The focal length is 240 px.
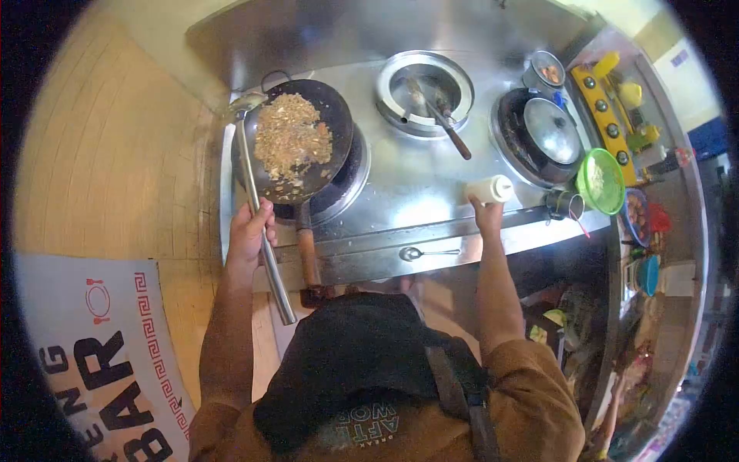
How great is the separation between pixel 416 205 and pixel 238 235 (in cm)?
46.5

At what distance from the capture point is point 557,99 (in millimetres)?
634

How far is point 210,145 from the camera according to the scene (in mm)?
819

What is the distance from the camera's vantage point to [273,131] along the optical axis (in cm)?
59.1

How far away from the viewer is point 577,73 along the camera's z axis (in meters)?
0.521

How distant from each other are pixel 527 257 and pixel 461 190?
0.700 metres

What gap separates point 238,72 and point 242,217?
0.816m

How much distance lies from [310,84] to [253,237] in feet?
1.561

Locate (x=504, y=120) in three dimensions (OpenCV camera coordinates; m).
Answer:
(0.405, -0.340, 0.608)

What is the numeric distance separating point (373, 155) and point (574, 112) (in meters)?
0.831

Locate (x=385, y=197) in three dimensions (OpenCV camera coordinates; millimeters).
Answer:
(27, -86, 651)

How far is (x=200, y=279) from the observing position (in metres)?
0.684

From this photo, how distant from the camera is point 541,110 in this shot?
51.7 cm

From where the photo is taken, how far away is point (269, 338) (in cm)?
111.5

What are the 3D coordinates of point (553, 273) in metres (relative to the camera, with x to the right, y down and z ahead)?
(0.881, 0.226, 0.916)

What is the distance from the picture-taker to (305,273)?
1.603ft

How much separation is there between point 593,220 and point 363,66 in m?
0.971

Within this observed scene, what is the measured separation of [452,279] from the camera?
1.254 meters
